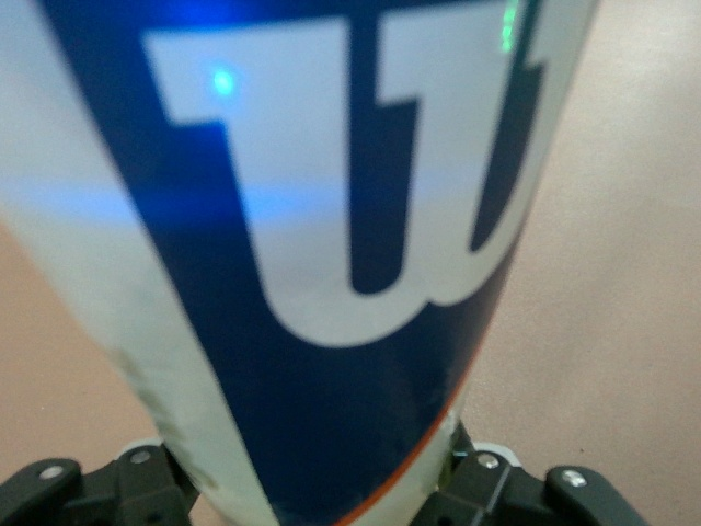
The distance between the lens and point [594, 374] is 219 millimeters.
The distance between the lens and point [593, 363] is 224 millimeters.
The distance between the lens and point [33, 116] is 46 millimeters.
The distance between the lens and point [474, 380] is 218 millimeters.
The distance between the lens and point [148, 210] is 50 millimeters.
The distance between the lens and point [326, 411] is 71 millimeters.
